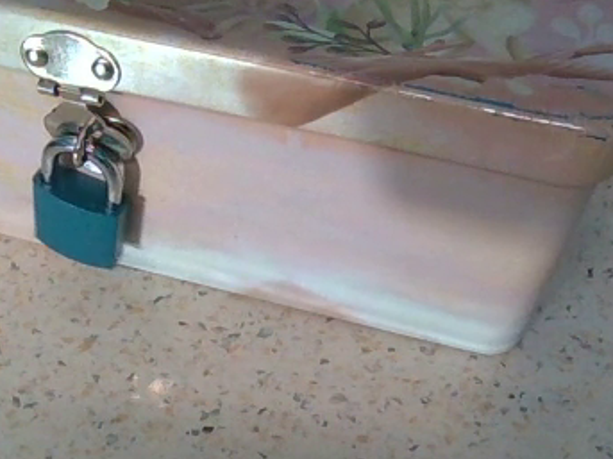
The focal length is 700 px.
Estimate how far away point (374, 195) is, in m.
0.164
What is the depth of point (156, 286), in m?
0.211
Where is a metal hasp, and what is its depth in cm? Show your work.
Location: (74, 63)
Edges: (21, 52), (118, 78)
Span in pixels = √((118 - 21)² + (78 - 52)²) = 100 px
Real span ≈ 2.3 cm
Distance from the camera = focal length · real span / span in pixels = 700 · 2.3 / 100 = 16.1 cm
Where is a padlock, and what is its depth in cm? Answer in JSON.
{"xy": [83, 211], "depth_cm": 18.0}
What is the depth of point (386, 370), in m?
0.197
